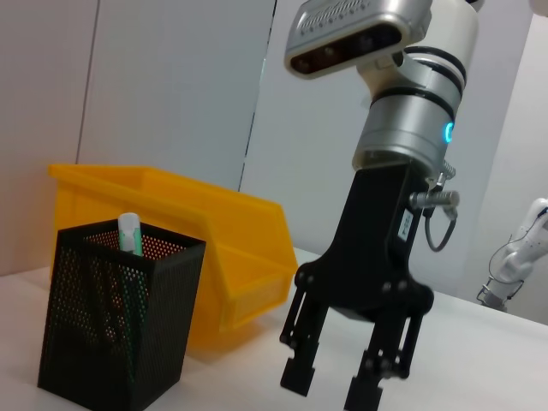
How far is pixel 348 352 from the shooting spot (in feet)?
1.664

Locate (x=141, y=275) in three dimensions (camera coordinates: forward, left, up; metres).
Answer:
(0.311, 0.075, -0.040)

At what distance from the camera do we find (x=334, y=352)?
0.501 meters

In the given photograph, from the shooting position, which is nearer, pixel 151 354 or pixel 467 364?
pixel 151 354

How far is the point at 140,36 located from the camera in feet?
1.991

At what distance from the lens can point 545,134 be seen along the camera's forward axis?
2284mm

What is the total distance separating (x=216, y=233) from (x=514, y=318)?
44.9cm

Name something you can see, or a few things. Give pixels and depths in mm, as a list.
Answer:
- pen holder [116,318]: 320 mm

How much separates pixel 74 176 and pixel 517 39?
0.653m

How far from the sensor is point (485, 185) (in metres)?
0.798

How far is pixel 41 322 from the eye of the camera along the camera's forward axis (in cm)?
44.0

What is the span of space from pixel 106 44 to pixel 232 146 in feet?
1.107

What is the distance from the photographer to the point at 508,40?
773 mm

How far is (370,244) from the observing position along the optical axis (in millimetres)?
302

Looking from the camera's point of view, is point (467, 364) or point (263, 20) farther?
point (263, 20)

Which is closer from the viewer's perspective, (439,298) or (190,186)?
(190,186)

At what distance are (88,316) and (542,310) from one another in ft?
7.728

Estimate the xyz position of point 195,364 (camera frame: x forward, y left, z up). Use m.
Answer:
(0.422, 0.058, -0.126)
